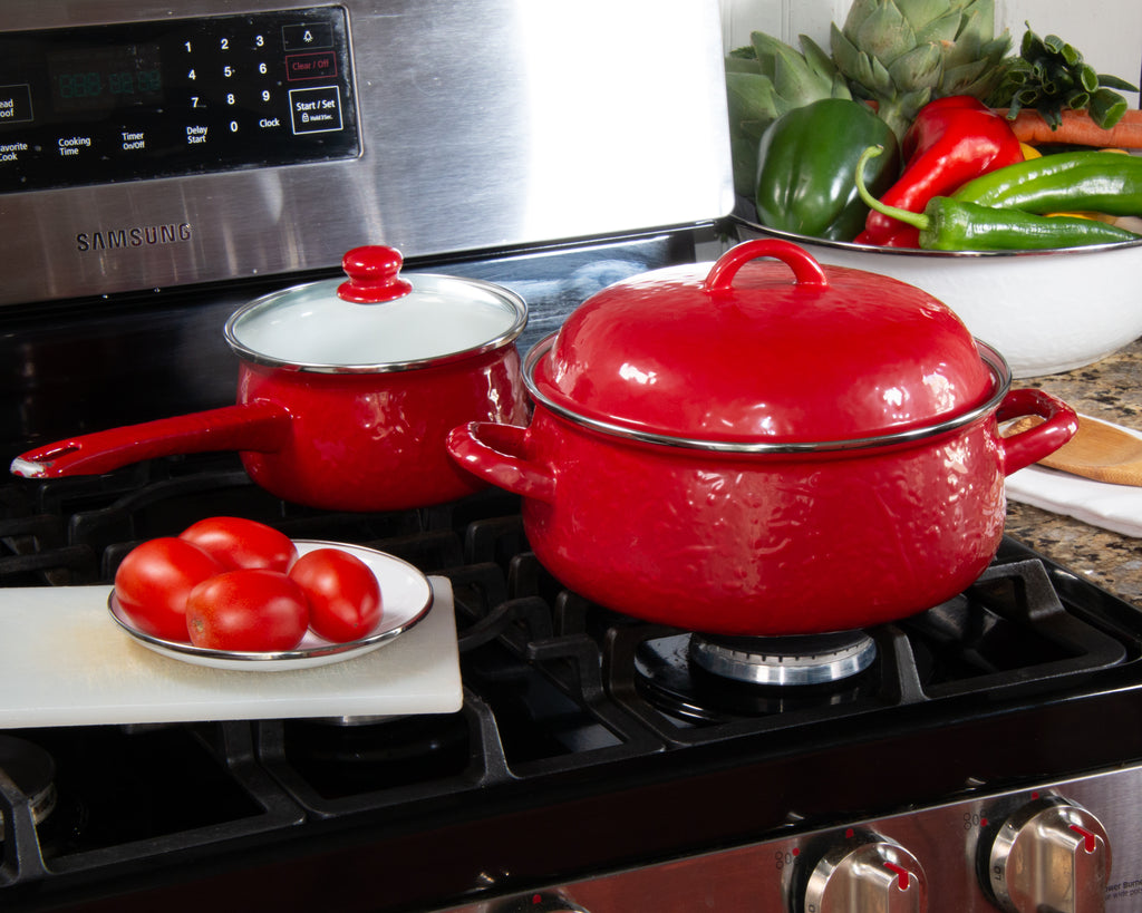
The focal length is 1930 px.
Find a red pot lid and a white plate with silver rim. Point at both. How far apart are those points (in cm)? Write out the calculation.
Red pot lid: pixel (764, 352), depth ≈ 92.2 cm
White plate with silver rim: pixel (313, 649), depth ≈ 89.8 cm
Gap in the image plane ≈ 25.4 cm
Depth gap = 92.2 - 89.8 = 2.4 cm
Distance = sqrt(gap in the image plane^2 + depth gap^2) = sqrt(25.4^2 + 2.4^2) = 25.5 cm
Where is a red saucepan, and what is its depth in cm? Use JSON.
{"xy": [764, 446], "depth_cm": 89.8}
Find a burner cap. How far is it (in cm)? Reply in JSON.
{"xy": [786, 657], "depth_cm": 98.2}
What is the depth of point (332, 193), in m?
1.314
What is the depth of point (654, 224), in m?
1.402
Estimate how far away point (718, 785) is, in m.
0.893
